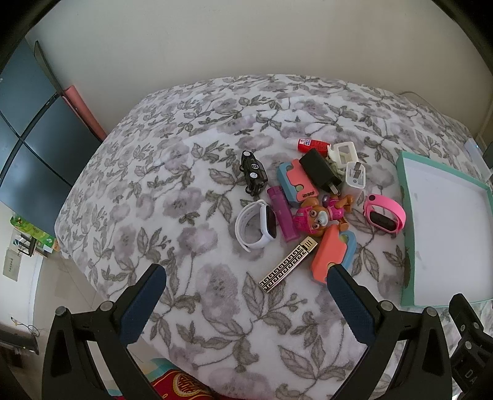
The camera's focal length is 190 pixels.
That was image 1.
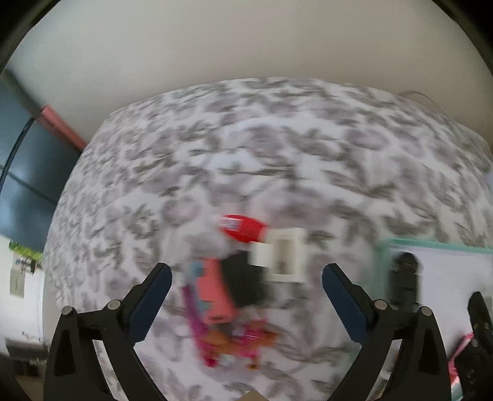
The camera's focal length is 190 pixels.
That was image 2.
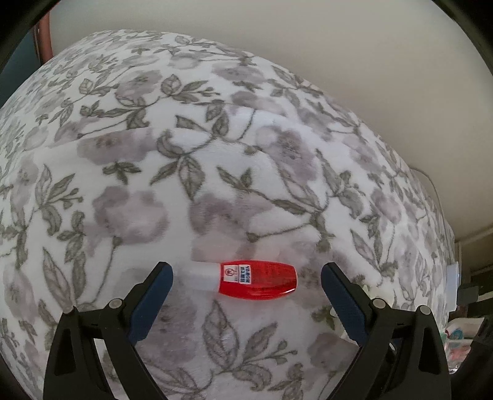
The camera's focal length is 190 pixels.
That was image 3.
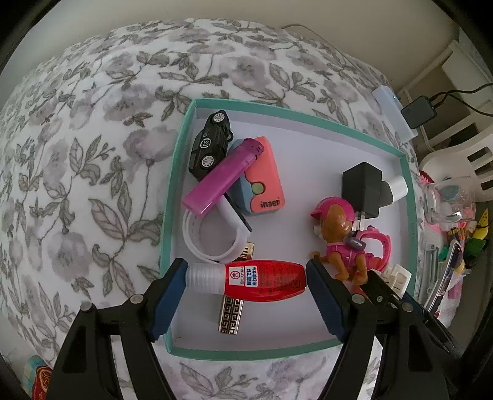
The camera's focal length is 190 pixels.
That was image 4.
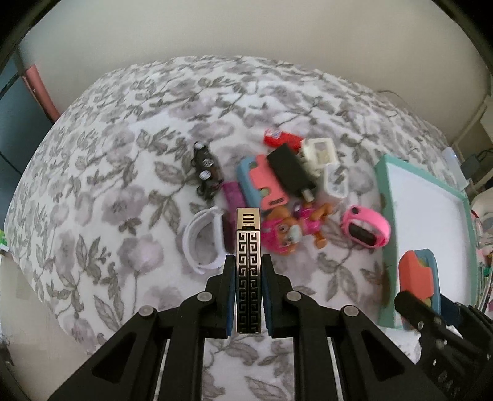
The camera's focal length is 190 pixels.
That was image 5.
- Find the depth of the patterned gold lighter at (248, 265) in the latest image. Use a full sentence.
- The estimated depth of the patterned gold lighter at (248, 265) in the latest image from the camera is 110 millimeters.
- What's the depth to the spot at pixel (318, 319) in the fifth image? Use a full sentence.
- The estimated depth of the spot at pixel (318, 319) in the fifth image from the camera is 64 millimeters.
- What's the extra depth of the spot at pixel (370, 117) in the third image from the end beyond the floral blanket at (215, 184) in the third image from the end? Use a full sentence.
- The spot at pixel (370, 117) in the third image from the end sits deeper in the scene than the floral blanket at (215, 184) in the third image from the end, by 123 millimeters.
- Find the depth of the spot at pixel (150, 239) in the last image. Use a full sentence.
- The spot at pixel (150, 239) in the last image appears at a camera distance of 195 millimeters.
